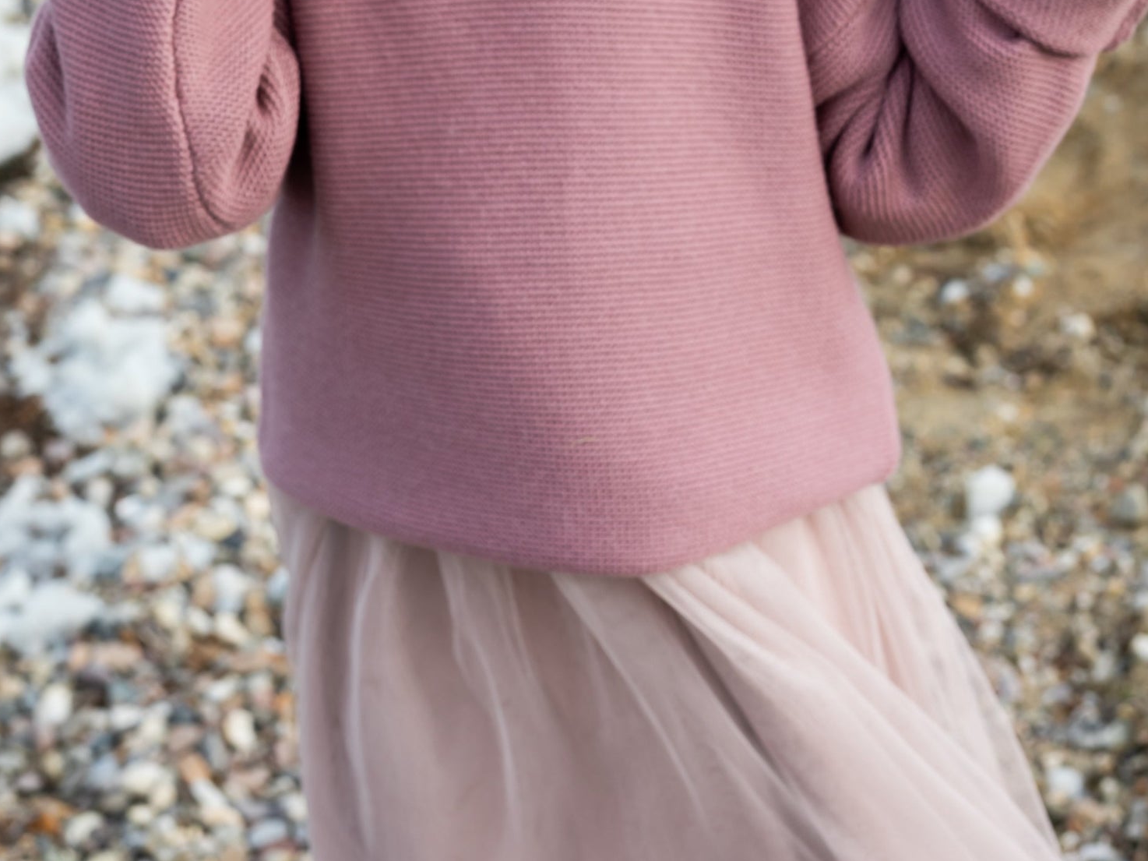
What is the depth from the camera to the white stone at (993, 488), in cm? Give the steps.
Edge pixels: (990, 464), (990, 517)
Physical size across the view ≈ 9.5 cm
Apparent size = 517 − 464 = 53 px
Focal length ≈ 1820 px
Depth = focal length × physical size / apparent size = 1820 × 9.5 / 53 = 326.2 cm
